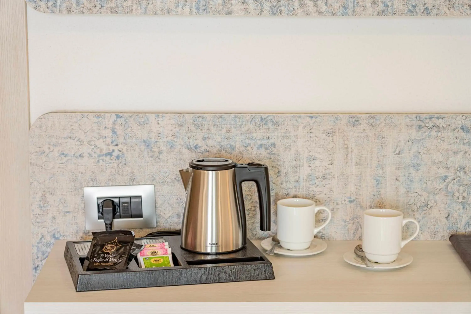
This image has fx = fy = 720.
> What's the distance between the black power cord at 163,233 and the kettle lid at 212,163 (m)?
0.20
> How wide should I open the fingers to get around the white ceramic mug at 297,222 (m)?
0.09
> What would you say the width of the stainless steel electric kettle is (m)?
0.16
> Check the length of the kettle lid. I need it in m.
0.08
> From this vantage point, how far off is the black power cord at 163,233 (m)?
1.34
